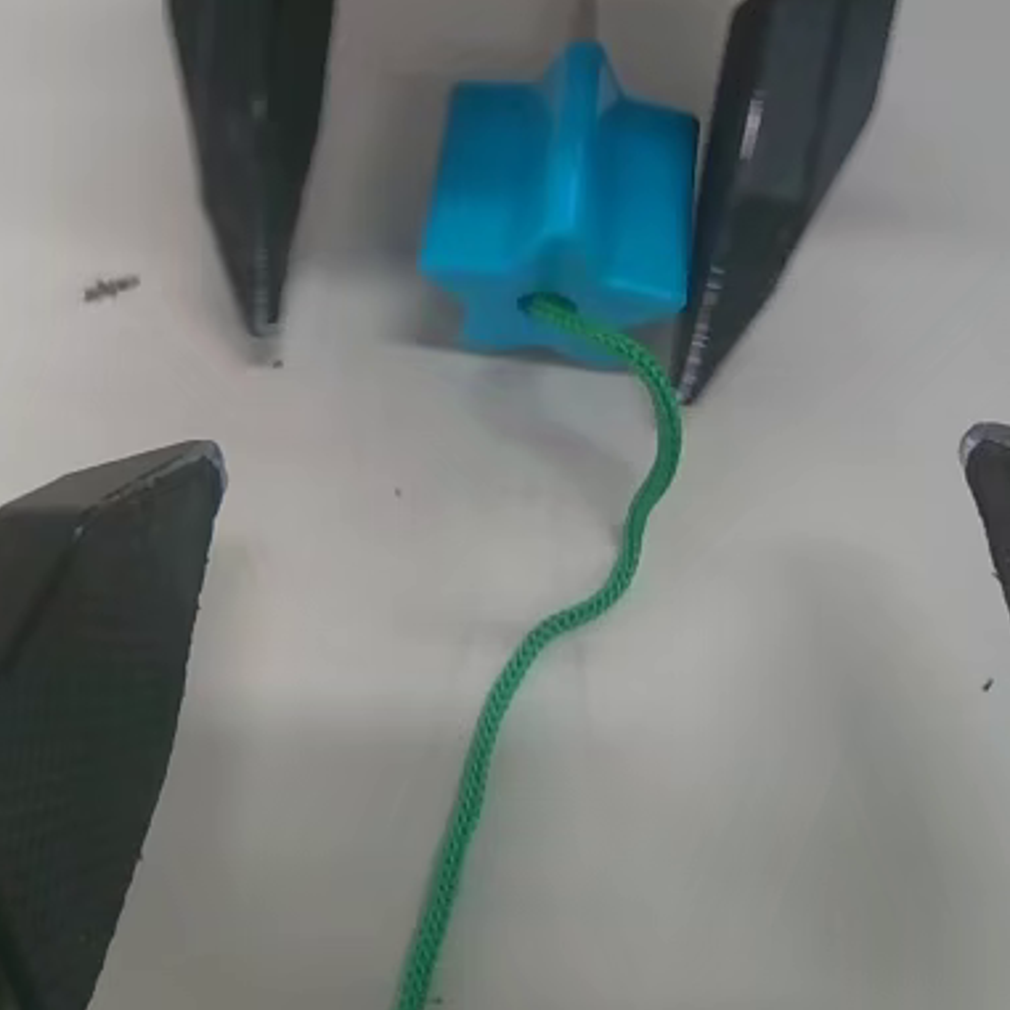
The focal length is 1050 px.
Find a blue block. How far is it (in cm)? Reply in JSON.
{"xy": [563, 197], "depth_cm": 11.7}
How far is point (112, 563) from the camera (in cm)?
7.5
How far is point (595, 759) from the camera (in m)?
0.115
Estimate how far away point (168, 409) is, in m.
0.132
